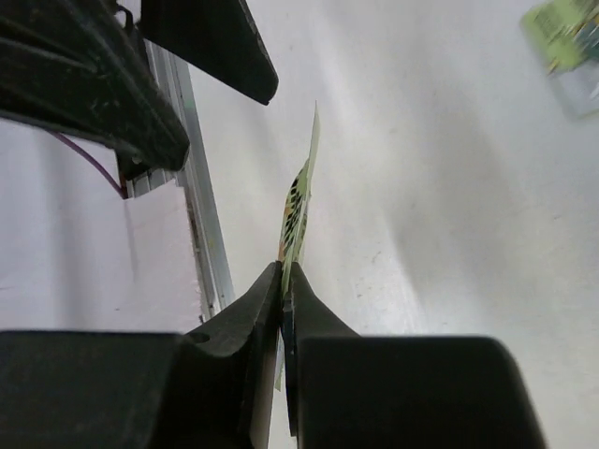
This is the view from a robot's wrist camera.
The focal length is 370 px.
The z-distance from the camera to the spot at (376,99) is 0.324 meters.
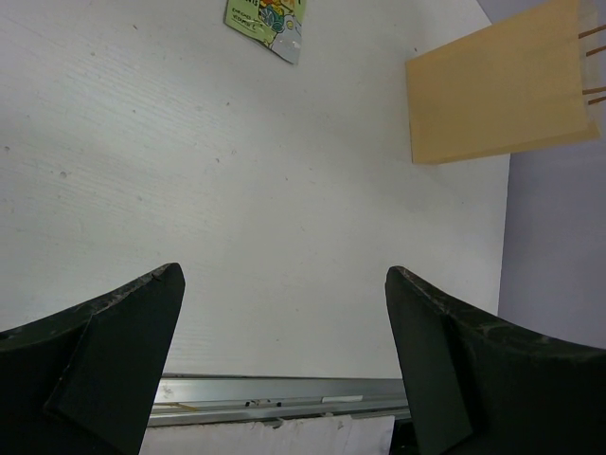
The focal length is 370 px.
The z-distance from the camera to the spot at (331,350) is 0.432 meters.
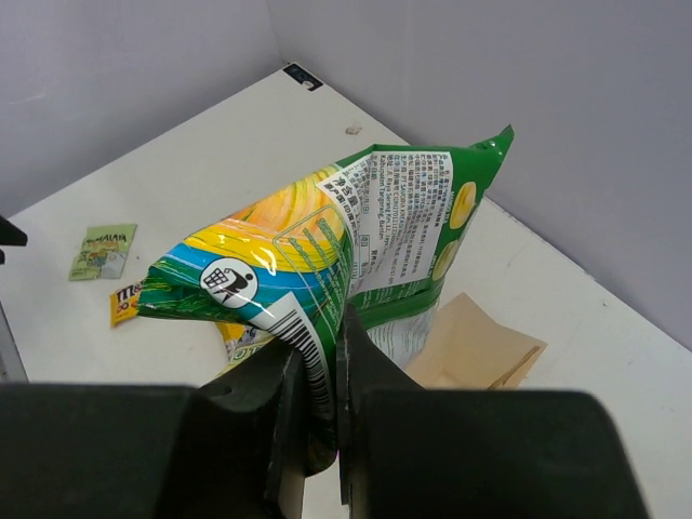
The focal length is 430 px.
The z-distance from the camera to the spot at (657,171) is 0.435 meters.
